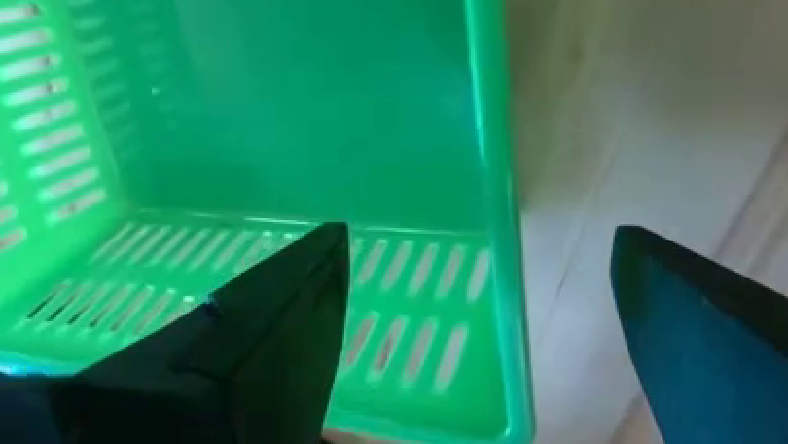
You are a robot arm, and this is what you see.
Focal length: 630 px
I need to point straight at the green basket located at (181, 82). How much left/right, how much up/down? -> left 80 mm, up 13 mm
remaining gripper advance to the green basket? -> about 71 mm
